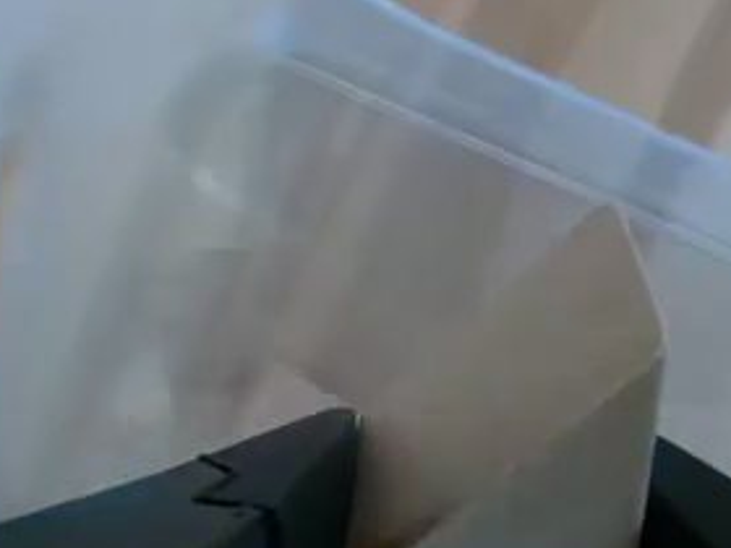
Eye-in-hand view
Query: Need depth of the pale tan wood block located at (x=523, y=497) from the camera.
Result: around 8.2cm
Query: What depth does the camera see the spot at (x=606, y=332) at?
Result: around 8.7cm
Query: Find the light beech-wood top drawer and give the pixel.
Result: no light beech-wood top drawer visible
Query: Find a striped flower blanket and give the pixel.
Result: striped flower blanket not visible
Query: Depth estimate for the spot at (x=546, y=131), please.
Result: around 19.2cm
